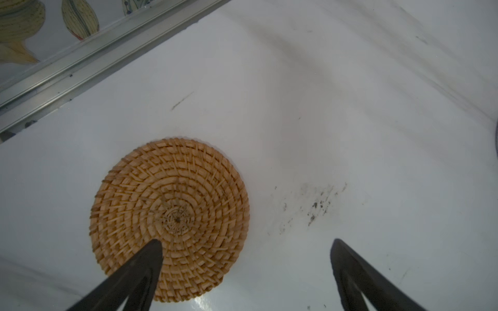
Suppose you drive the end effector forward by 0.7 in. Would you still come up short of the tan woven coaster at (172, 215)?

Yes.

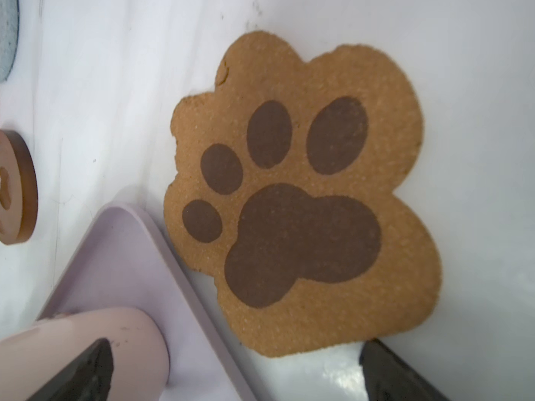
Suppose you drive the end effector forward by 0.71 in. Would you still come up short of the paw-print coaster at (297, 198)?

Yes.

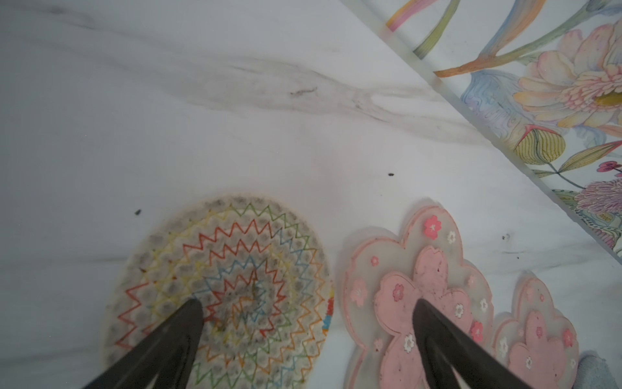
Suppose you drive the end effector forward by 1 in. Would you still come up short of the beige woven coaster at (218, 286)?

No.

